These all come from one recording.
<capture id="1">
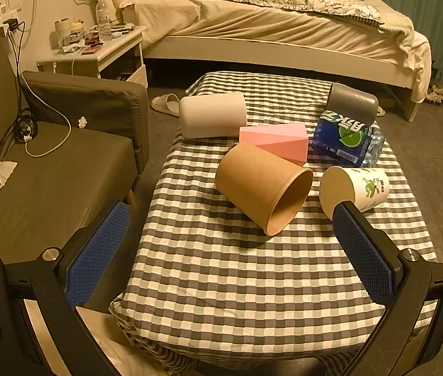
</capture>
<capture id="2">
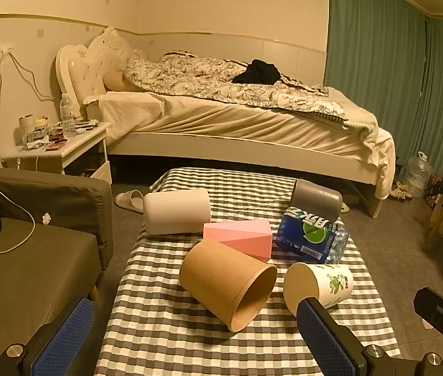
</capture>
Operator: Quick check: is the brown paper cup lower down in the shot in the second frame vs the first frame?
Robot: yes
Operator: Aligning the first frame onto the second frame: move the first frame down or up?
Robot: down
